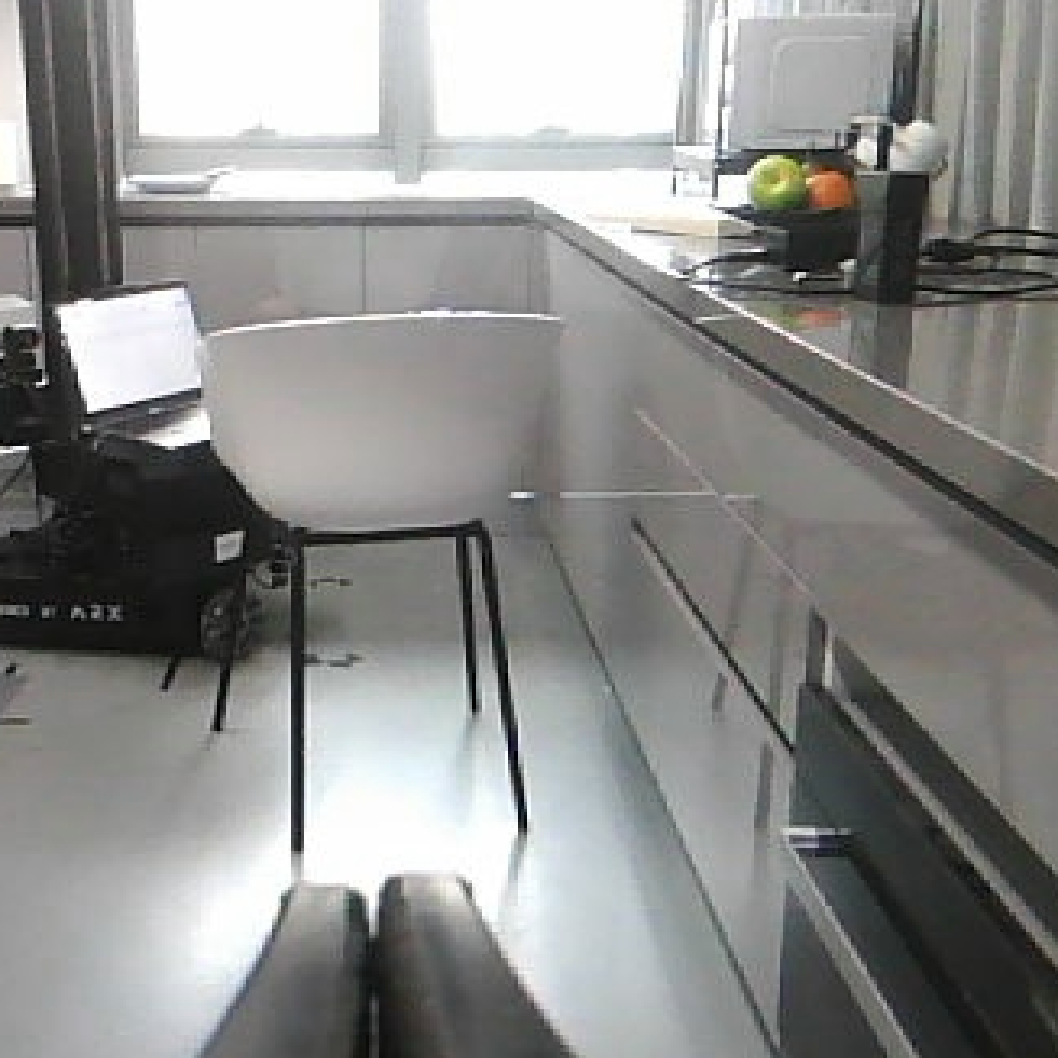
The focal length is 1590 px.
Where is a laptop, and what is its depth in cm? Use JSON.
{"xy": [134, 341], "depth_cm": 314.1}
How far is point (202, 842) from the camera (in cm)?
233.9
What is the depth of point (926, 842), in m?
1.17
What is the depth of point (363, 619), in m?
3.41
